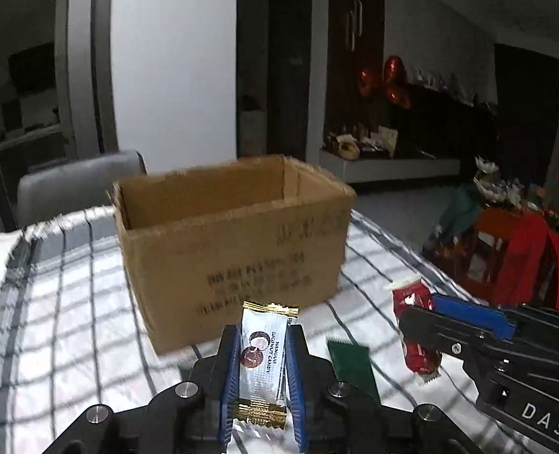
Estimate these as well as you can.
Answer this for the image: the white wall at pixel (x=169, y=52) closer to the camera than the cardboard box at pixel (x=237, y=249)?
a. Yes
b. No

b

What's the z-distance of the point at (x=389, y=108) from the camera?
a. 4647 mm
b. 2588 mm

b

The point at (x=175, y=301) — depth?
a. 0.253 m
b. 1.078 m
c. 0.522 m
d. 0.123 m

a

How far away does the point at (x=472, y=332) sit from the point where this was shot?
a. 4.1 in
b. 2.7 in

a

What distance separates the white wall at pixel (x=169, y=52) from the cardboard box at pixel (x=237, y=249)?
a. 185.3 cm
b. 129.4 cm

b

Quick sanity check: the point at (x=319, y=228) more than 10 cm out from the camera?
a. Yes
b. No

a

